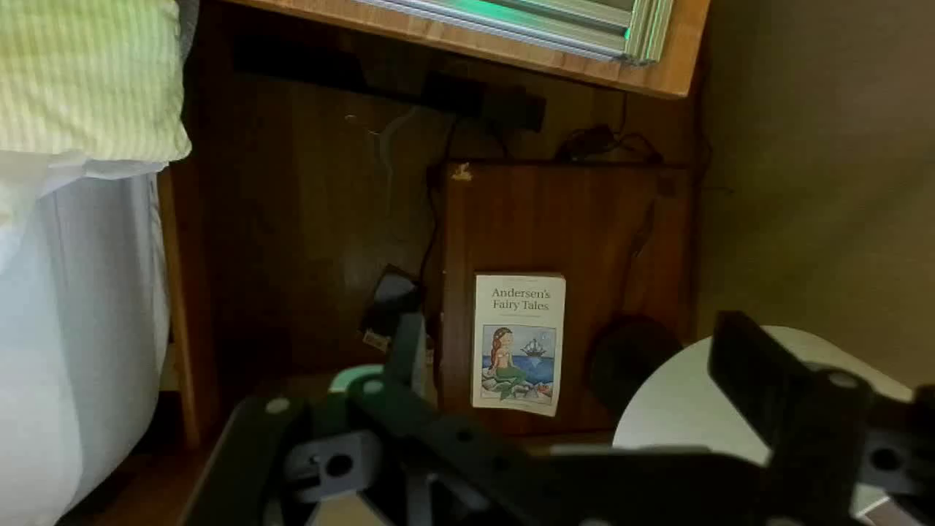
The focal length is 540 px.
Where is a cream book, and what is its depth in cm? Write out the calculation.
Location: (517, 298)
Opposite edges: (515, 409), (520, 275)
Size in the image = sqrt((520 - 515)**2 + (409 - 275)**2) = 134 px
Physical size ~ 20.0 cm
Depth = focal length * physical size / size in the image = 540 * 20.0 / 134 = 80.6 cm
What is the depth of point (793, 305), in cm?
102.8
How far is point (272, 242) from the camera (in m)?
1.24
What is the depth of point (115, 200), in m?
0.58
